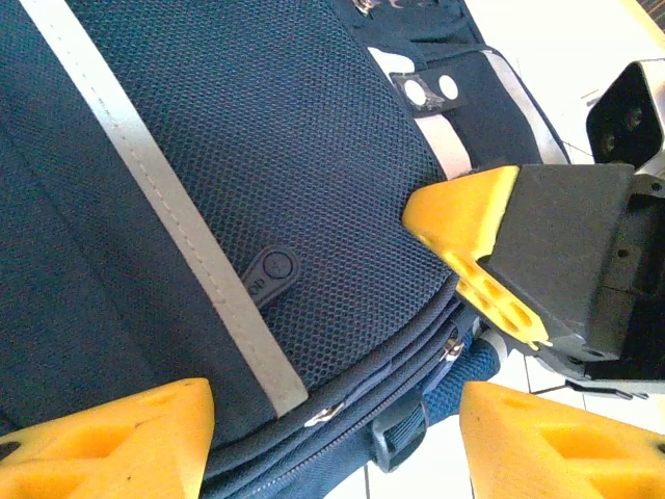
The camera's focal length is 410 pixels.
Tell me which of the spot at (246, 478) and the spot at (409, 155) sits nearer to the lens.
The spot at (246, 478).

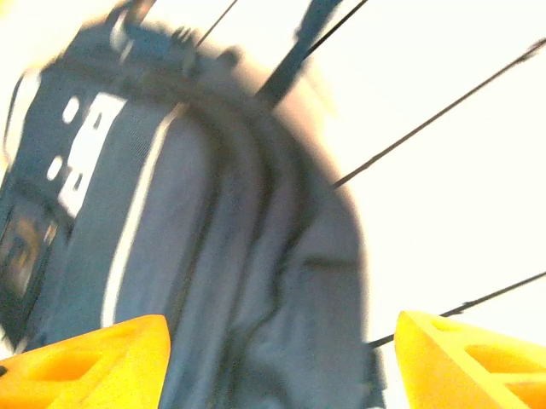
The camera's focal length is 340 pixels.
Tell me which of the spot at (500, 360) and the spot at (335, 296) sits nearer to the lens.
The spot at (500, 360).

